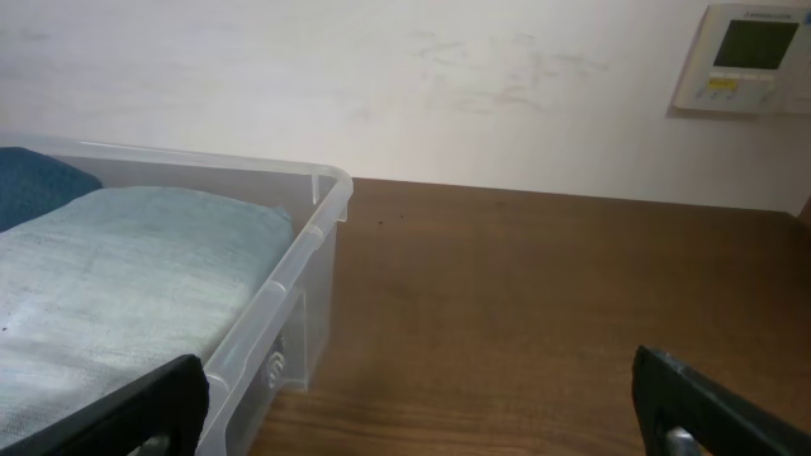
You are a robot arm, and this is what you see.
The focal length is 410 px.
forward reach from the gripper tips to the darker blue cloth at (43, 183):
19.5 centimeters.
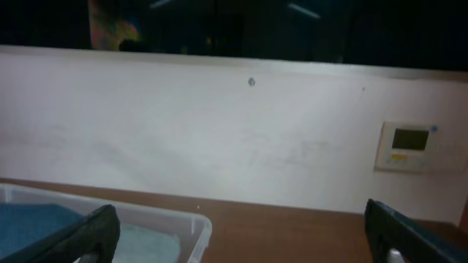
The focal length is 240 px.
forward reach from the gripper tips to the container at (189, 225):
18.8 centimeters.
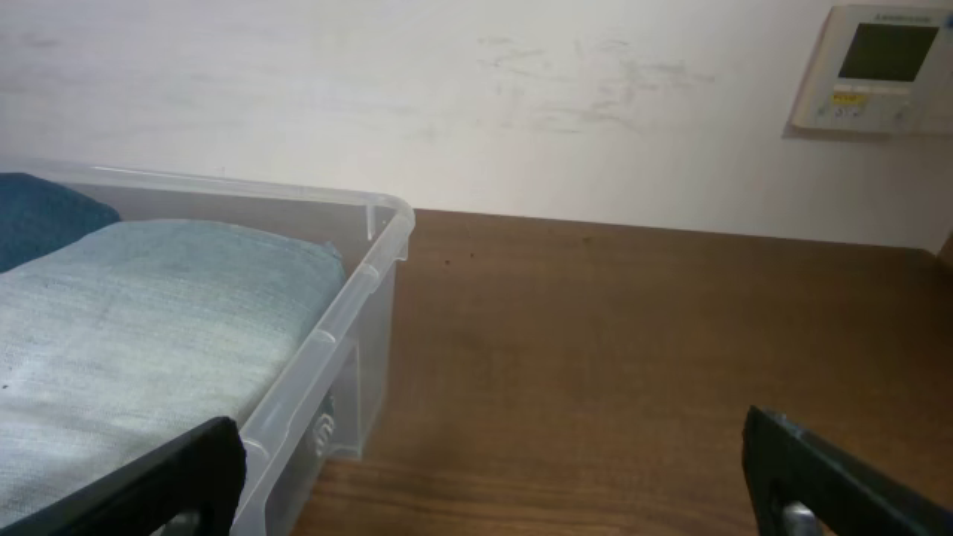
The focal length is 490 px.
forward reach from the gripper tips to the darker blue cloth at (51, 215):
19.5 centimeters.
